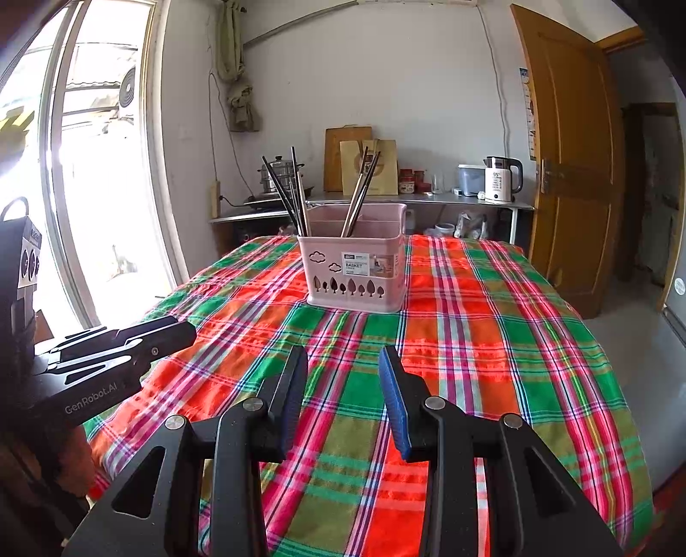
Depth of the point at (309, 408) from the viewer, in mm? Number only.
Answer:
233
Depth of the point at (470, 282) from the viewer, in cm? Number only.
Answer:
42.8
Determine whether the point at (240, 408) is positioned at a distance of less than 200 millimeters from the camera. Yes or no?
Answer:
Yes
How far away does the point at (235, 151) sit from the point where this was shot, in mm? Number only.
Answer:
1568
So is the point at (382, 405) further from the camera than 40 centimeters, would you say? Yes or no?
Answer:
No
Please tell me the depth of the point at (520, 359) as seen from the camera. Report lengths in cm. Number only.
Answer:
24.7
